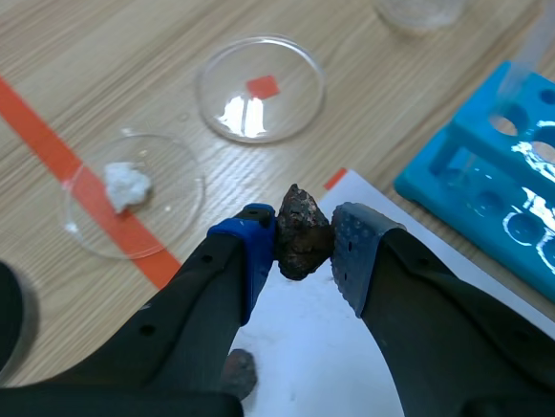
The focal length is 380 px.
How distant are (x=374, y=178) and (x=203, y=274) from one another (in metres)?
0.17

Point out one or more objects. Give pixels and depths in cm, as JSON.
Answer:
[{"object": "red square", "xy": [262, 88], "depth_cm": 27.4}, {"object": "white paper sheet", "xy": [329, 367], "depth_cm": 19.6}, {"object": "brown mineral chunk", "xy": [300, 228], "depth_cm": 13.0}]

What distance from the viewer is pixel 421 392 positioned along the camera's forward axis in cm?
9.3

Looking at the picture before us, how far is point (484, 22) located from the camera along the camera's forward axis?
0.954ft

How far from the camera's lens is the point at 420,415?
0.307 feet

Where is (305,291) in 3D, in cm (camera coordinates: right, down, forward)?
(1.6, 4.7, 21.3)

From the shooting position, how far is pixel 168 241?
0.23m

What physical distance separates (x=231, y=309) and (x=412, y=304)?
0.162ft

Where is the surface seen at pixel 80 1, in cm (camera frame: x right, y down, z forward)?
(-16.9, -17.8, 32.1)

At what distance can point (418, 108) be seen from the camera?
10.29 inches

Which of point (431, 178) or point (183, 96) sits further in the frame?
point (183, 96)

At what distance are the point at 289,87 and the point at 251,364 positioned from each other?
18.8 centimetres

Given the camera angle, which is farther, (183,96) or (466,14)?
(466,14)

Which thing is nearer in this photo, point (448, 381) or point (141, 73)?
point (448, 381)

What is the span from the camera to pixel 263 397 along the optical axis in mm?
192

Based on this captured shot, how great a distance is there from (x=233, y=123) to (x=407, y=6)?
0.17 meters

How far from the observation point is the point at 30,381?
0.20m

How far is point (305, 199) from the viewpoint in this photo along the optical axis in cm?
13.2
